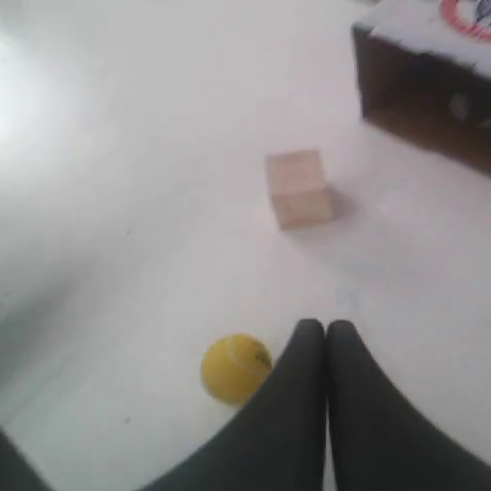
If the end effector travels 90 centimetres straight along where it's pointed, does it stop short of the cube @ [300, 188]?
no
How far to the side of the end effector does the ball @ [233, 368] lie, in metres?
Centering the tool tip on the ball @ [233, 368] calls for a sideways translation of 0.071 metres to the left.
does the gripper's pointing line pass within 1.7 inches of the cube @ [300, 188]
no
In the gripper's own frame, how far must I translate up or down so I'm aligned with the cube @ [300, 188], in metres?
The up/down move of the end effector in its own frame that lines it up with the cube @ [300, 188] is 0.070 metres down.
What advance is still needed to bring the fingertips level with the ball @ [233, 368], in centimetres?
Projected onto the approach axis, the distance from the fingertips to the ball @ [233, 368] comes to 25.8 centimetres.
